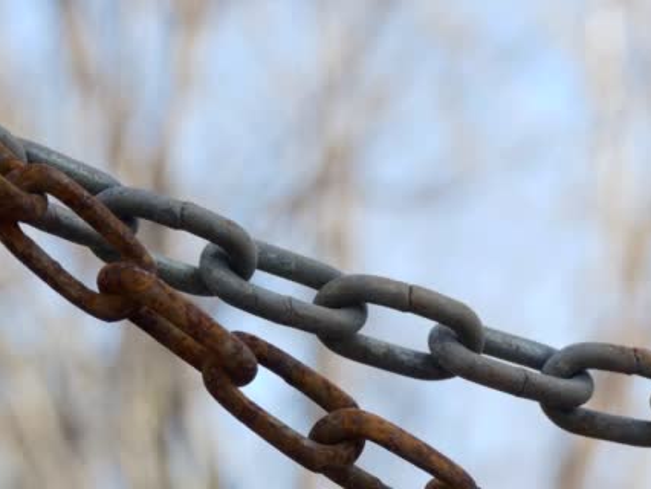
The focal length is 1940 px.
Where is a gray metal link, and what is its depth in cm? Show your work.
Pixel: (401, 303)
Opposite edges: (314, 303), (482, 343)
Span in pixels = √((482 − 314)² + (343 − 303)²) = 173 px
Physical span ≈ 4.1 cm
Distance from the camera = focal length × physical span / span in pixels = 1940 × 4.1 / 173 = 46.0 cm
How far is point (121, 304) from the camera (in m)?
0.432
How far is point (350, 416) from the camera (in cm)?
44.6
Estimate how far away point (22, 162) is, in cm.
44.1
